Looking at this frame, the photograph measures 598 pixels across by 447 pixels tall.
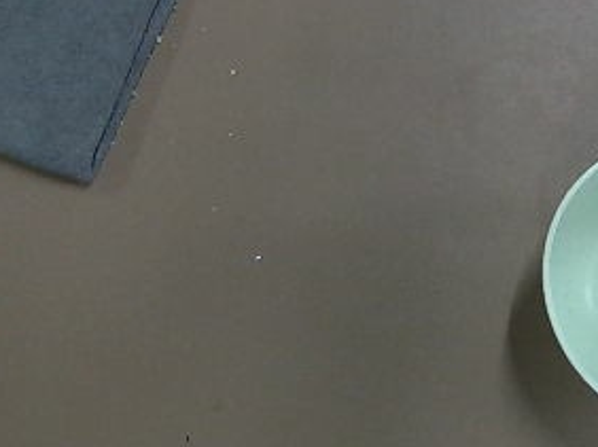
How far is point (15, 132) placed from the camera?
528 mm

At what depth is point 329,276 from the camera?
1.649 ft

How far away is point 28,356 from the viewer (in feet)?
1.69

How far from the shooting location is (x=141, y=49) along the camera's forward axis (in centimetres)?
53.3

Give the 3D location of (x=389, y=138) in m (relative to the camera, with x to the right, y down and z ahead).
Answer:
(0.047, -0.044, 0.513)

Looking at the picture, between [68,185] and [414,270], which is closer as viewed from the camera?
[414,270]

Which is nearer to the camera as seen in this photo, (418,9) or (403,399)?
(403,399)

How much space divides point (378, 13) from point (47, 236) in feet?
0.68

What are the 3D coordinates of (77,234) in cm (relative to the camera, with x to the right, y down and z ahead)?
(-11.1, 0.4, 52.3)

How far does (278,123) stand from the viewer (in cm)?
52.2

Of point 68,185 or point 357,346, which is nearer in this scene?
point 357,346

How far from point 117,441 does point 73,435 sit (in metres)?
0.02

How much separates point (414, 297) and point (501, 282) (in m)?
0.04

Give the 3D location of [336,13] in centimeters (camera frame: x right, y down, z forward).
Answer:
(2.0, -11.5, 53.0)

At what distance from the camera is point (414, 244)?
19.69 inches

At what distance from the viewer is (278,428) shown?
491 mm

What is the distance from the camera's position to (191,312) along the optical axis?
508 millimetres

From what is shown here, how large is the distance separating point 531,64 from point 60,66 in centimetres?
24.9

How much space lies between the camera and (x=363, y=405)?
48.8 centimetres

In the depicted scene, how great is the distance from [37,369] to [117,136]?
12.2cm

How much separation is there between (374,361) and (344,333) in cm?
2.0
